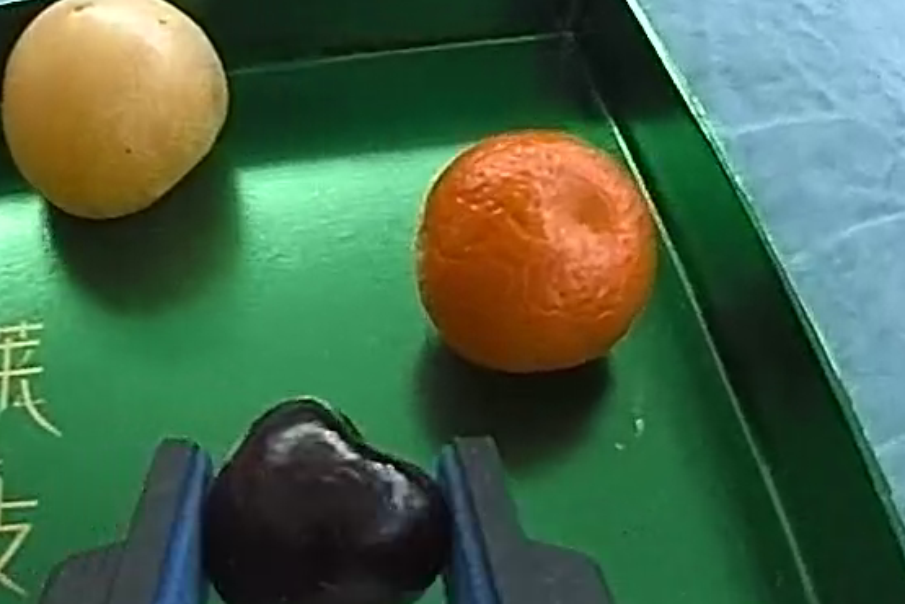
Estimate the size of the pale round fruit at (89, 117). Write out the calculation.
Physical size: about 5.0 cm
Edges: (27, 180), (189, 18)
Size in the image = sqrt((189 - 27)^2 + (180 - 18)^2) = 229 px
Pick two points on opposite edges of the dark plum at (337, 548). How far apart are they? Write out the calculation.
Physical size: about 2.7 cm
Edges: (220, 469), (413, 600)
Size in the image = sqrt((413 - 220)^2 + (600 - 469)^2) = 233 px
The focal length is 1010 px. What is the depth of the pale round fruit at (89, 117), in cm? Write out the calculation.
Depth = focal length * physical size / size in the image = 1010 * 5.0 / 229 = 22.1 cm
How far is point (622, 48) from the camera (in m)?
0.228
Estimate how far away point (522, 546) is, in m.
0.096
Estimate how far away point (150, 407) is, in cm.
19.2
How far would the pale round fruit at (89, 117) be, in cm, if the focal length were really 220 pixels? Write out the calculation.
Depth = focal length * physical size / size in the image = 220 * 5.0 / 229 = 4.8 cm
